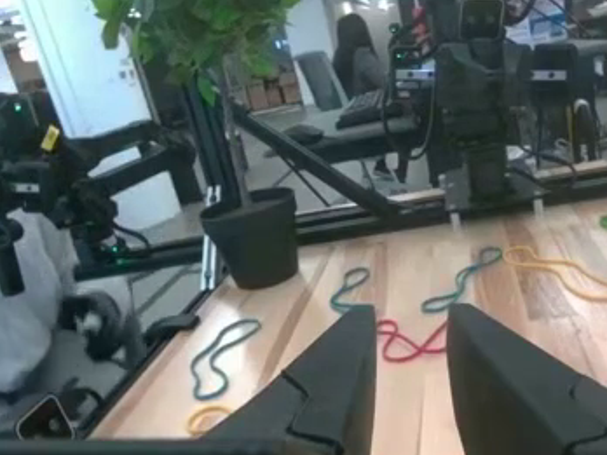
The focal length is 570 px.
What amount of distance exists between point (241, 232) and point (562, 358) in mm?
376

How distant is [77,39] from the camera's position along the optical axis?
13.400ft

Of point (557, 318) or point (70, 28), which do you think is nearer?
point (557, 318)

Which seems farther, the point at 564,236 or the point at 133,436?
the point at 564,236

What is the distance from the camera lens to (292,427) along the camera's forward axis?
2.43 inches

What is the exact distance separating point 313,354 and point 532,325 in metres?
0.43

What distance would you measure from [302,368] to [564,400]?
3.4 cm

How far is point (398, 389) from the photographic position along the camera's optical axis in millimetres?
426

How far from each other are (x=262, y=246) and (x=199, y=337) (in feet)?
0.42

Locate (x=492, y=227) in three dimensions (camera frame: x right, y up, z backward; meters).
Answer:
(0.236, 0.000, -0.689)

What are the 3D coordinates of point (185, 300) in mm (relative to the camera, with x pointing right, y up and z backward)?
(-143, -90, -717)

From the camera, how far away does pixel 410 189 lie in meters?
0.86

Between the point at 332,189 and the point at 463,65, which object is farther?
the point at 332,189

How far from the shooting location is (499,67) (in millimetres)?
558

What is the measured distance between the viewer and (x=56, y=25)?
159.08 inches

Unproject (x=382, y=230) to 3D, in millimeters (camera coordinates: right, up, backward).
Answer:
(110, -5, -776)

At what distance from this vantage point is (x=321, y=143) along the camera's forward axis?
127.5 centimetres

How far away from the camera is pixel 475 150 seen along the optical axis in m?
0.71

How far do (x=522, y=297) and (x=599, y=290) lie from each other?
67 millimetres

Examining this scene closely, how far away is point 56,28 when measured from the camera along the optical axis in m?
4.04

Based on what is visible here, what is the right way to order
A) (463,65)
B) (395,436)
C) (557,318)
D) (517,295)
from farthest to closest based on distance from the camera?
(463,65) > (517,295) > (557,318) > (395,436)

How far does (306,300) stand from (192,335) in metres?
0.12

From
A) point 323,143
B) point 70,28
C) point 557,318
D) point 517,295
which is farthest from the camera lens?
point 70,28
